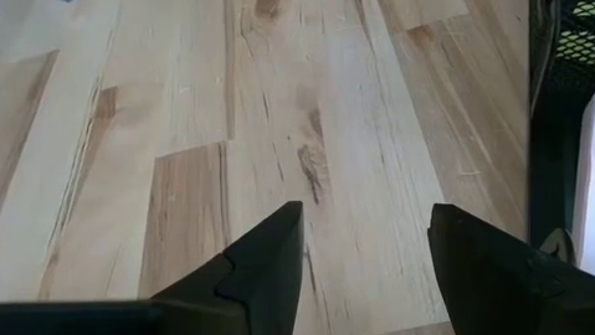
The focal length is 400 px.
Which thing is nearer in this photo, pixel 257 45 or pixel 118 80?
pixel 257 45

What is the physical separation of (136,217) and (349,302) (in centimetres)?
10.9

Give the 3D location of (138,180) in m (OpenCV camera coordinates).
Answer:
(-0.078, 0.006, 0.210)

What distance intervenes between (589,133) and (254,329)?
0.424ft

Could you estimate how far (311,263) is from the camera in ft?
0.526

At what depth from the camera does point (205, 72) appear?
0.238 meters

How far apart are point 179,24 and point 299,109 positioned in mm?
123

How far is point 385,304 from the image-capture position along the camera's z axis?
5.67 inches

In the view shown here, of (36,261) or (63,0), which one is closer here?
(36,261)

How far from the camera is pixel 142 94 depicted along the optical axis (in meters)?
0.244

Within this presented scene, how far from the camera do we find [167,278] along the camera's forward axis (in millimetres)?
177

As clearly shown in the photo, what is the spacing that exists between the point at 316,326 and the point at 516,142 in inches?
4.22

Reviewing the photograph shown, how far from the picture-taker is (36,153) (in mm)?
244

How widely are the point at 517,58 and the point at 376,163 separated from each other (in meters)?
0.084

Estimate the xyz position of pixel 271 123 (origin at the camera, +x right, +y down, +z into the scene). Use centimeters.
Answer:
(-1.2, -2.2, 20.3)

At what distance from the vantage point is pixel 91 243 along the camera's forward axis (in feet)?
0.651

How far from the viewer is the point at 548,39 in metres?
0.137

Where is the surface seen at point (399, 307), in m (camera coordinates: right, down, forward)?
(0.036, 0.049, 0.142)

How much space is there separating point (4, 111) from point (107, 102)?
0.264 feet

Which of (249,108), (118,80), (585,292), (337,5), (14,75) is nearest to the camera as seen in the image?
(585,292)

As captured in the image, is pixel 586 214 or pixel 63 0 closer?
pixel 586 214

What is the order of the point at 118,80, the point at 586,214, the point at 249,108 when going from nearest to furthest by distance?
1. the point at 586,214
2. the point at 249,108
3. the point at 118,80

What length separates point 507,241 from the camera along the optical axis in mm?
77
